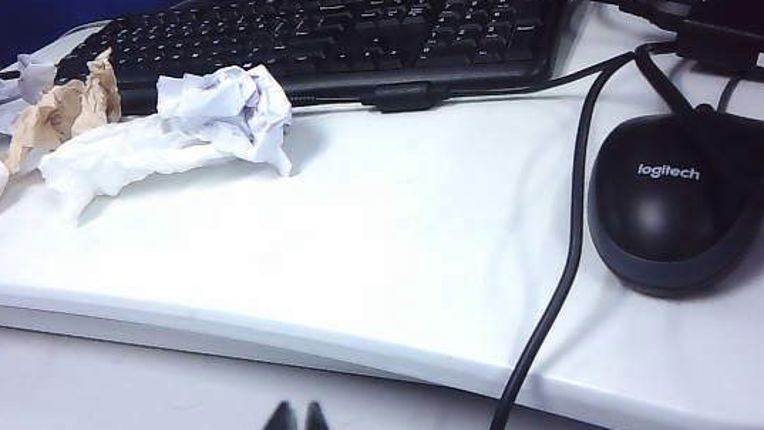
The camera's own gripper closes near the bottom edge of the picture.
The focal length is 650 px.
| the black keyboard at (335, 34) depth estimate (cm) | 46.5 |
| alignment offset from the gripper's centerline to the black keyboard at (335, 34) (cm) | left 1.6; down 8.5 |
